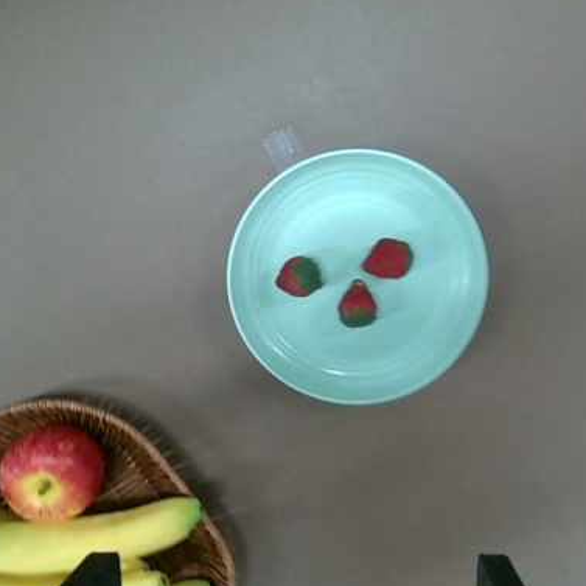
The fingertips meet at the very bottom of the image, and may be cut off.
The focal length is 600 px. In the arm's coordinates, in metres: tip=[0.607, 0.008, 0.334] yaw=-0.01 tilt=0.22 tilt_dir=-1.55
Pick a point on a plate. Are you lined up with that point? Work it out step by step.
Plate: pixel (339, 201)
Going straight down, the gripper lands at: (322, 291)
Offset right in the image ~ 0.016 m
Offset up in the image ~ 0.070 m
Image right, in the arm's axes = (cos(yaw), sin(yaw)) = (cos(-0.01), sin(-0.01)) = (1.000, -0.010)
Image up, in the arm's axes = (-sin(yaw), cos(yaw)) = (0.010, 1.000)
Move = offset right * image right + offset up * image up = 0.016 * (1.000, -0.010) + 0.070 * (0.010, 1.000) = (0.017, 0.070) m
Goal = tip + move = (0.607, 0.008) + (0.017, 0.070) = (0.624, 0.078) m
Length of the move = sqrt(0.017**2 + 0.070**2) = 0.072 m
Lined up (within 0.02 m)? 0.072 >= 0.02, so no
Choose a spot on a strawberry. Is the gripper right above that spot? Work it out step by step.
Strawberry: pixel (356, 308)
Going straight down, the gripper lands at: (322, 291)
Offset right in the image ~ 0.027 m
Offset up in the image ~ -0.008 m
Image right, in the arm's axes = (cos(yaw), sin(yaw)) = (cos(-0.01), sin(-0.01)) = (1.000, -0.010)
Image up, in the arm's axes = (-sin(yaw), cos(yaw)) = (0.010, 1.000)
Move = offset right * image right + offset up * image up = 0.027 * (1.000, -0.010) + (-0.008) * (0.010, 1.000) = (0.027, -0.008) m
Goal = tip + move = (0.607, 0.008) + (0.027, -0.008) = (0.634, 0.000) m
Length of the move = sqrt(0.027**2 + (-0.008)**2) = 0.028 m
Lined up (within 0.02 m)? 0.028 >= 0.02, so no
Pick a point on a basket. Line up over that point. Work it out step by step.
Basket: pixel (142, 476)
Going straight down, the gripper lands at: (322, 291)
Offset right in the image ~ -0.158 m
Offset up in the image ~ -0.155 m
Image right, in the arm's axes = (cos(yaw), sin(yaw)) = (cos(-0.01), sin(-0.01)) = (1.000, -0.010)
Image up, in the arm's axes = (-sin(yaw), cos(yaw)) = (0.010, 1.000)
Move = offset right * image right + offset up * image up = -0.158 * (1.000, -0.010) + (-0.155) * (0.010, 1.000) = (-0.160, -0.153) m
Goal = tip + move = (0.607, 0.008) + (-0.160, -0.153) = (0.447, -0.145) m
Length of the move = sqrt((-0.160)**2 + (-0.153)**2) = 0.221 m
Already lined up (within 0.02 m)? 0.221 >= 0.02, so no
